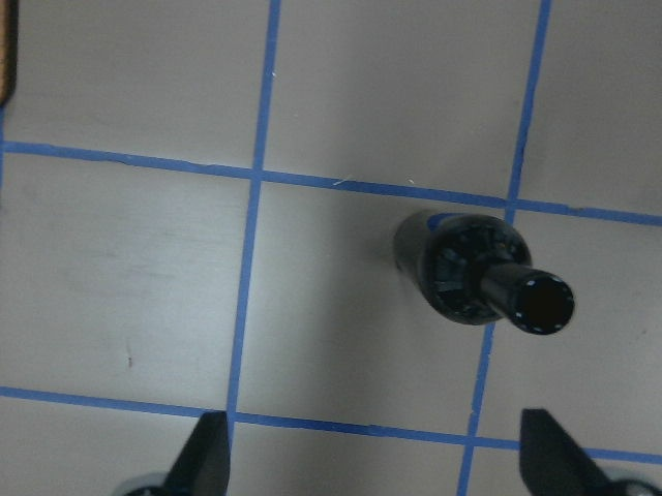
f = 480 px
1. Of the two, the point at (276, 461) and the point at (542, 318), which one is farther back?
the point at (276, 461)
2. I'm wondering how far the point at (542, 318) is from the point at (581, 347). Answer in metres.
~0.309 meters
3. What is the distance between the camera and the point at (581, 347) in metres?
~0.469 meters
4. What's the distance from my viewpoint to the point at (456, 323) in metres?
~0.465 meters
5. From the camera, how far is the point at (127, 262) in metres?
~0.456 meters
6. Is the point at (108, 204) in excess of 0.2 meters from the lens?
yep
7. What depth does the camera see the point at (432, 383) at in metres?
~0.472 meters
